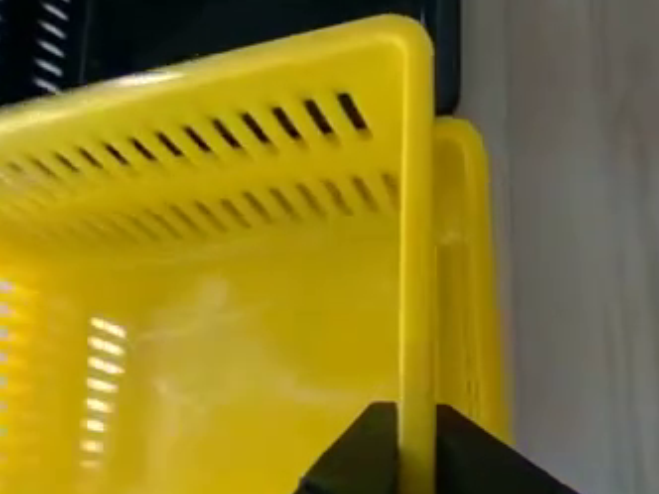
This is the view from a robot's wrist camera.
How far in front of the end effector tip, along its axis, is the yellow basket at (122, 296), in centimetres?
9.2 cm more.
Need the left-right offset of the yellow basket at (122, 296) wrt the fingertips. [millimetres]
85 mm left.
